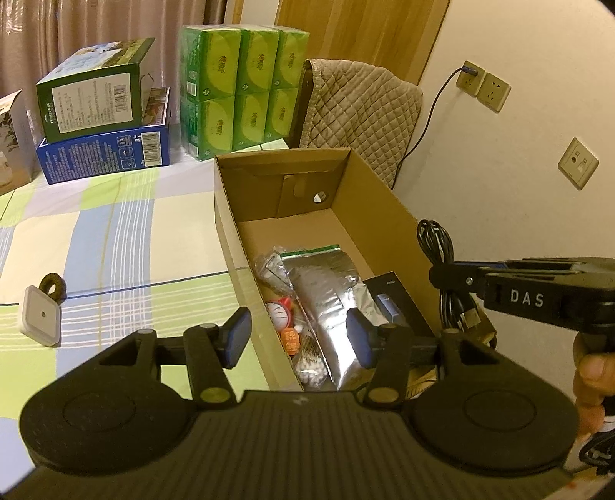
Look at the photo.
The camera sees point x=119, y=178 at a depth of 45.4 cm.
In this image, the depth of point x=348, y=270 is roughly 34.1 cm.
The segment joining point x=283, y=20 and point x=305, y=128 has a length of 28.9 cm.
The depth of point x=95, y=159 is 42.7 cm.
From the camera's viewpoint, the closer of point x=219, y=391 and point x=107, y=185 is point x=219, y=391.
